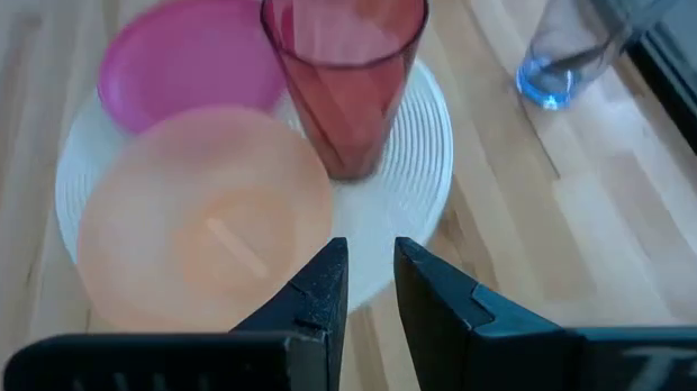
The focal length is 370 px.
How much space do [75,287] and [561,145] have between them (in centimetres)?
44.3

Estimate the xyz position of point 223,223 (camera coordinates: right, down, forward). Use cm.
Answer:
(-10.8, 2.4, 31.3)

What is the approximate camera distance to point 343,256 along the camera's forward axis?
9.0cm

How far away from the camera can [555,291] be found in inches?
11.25

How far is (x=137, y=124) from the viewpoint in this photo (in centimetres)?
33.4

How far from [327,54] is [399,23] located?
6.4 centimetres

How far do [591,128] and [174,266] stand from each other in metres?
0.398

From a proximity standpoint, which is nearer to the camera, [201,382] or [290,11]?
[201,382]

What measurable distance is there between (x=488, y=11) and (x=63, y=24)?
19.40 inches

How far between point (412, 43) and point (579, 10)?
0.177 metres

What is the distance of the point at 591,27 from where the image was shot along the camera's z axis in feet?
0.905

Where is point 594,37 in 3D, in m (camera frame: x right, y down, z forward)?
(0.191, -0.123, 0.283)

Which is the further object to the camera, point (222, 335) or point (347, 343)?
point (347, 343)

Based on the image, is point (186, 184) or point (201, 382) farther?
point (186, 184)

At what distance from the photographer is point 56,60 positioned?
0.395m

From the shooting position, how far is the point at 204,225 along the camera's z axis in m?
0.312

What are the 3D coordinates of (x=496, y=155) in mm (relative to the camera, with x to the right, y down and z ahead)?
(136, -37, 336)

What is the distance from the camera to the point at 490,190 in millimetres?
322

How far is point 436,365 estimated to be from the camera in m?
0.075

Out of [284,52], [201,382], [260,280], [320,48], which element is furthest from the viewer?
[260,280]

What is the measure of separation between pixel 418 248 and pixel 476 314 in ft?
0.109

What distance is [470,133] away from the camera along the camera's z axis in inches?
13.67

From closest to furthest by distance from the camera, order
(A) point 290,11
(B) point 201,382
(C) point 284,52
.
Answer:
1. (B) point 201,382
2. (C) point 284,52
3. (A) point 290,11
